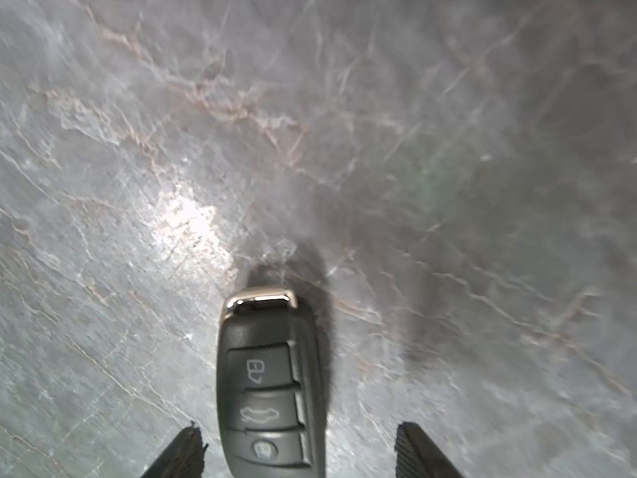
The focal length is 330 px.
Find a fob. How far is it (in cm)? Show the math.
Position in the image: (268, 380)
Opposite edges: (216, 399), (322, 391)
Apparent span = √((322 − 216)² + (399 − 391)²) = 106 px
Actual span ≈ 3.2 cm
Depth = focal length × actual span ÷ apparent span = 330 × 3.2 ÷ 106 = 10.0 cm
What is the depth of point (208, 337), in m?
0.11
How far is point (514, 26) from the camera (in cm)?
7.4
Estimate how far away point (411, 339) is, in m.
0.10
